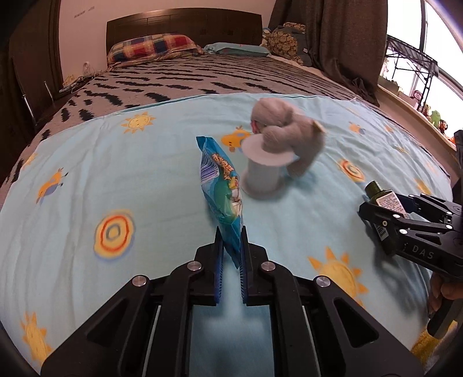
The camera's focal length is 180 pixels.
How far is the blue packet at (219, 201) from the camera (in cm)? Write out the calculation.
Real span ≈ 2.0 cm
Edges: (208, 203), (241, 199)
Span in the image = sqrt((241 - 208)^2 + (203 - 199)^2) = 33 px
Depth = focal length * real span / span in the image = 180 * 2.0 / 33 = 10.9 cm
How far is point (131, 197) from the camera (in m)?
0.155
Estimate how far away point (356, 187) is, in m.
0.185
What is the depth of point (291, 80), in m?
0.593
